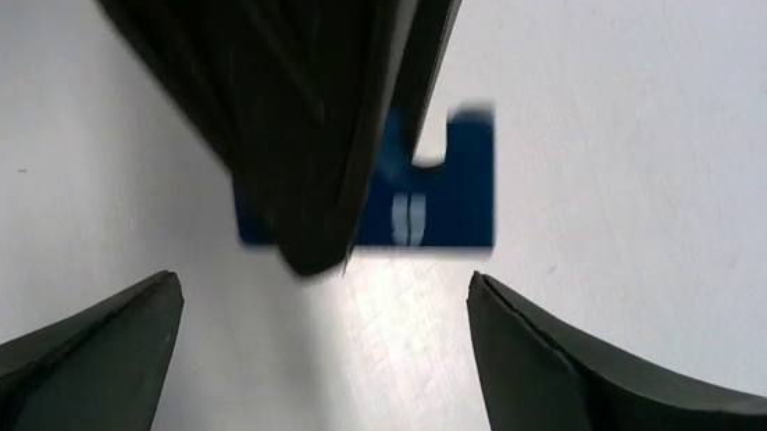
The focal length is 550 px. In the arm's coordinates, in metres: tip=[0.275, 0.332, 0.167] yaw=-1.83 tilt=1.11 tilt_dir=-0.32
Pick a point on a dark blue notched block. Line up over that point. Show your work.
Dark blue notched block: at (418, 207)
Spot straight below the gripper: (323, 287)
Offset right in the image ≈ 0.017 m
Offset up in the image ≈ 0.013 m
Image right, in the arm's axes = (cos(yaw), sin(yaw)) = (cos(-1.83), sin(-1.83)) = (-0.256, -0.967)
Image up, in the arm's axes = (-sin(yaw), cos(yaw)) = (0.967, -0.256)
Move = offset right × image right + offset up × image up = 0.017 × (-0.256, -0.967) + 0.013 × (0.967, -0.256) = (0.008, -0.020) m
New position = tip + move = (0.275, 0.332) + (0.008, -0.020) = (0.283, 0.312) m
Distance to move = √(0.008² + (-0.020)²) = 0.022 m
Lined up before moving (within 0.02 m)? 0.022 ≥ 0.02, so no
